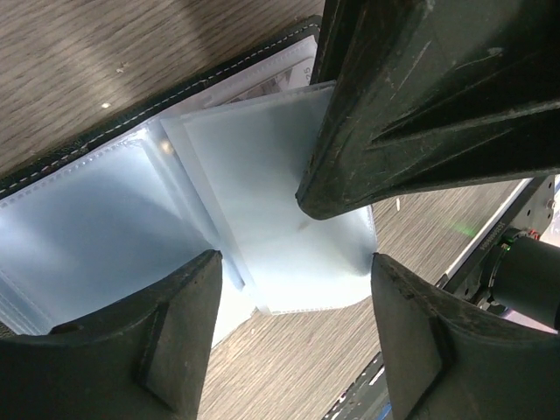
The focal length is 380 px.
What's the range from the camera to the spot at (287, 29), in inches? Leave out the unit.
Answer:
5.8
What's the range from the camera to the spot at (437, 157), in inches? Leave out the unit.
Answer:
3.9
What's the range from the camera to the spot at (538, 117), in inches? Leave out the unit.
Answer:
3.5
What's the range from the camera to the spot at (355, 107), in inches? Leave out the unit.
Answer:
3.2
What's the range from the camera to the spot at (156, 99), in inches? Leave out the unit.
Answer:
5.0
What's the range from the camera to the spot at (241, 259), in inches? Leave out the unit.
Answer:
5.9
How far would I have to move to get from the spot at (437, 157) to the spot at (156, 99) in a straight line, in inches? Leave out the unit.
Answer:
3.6
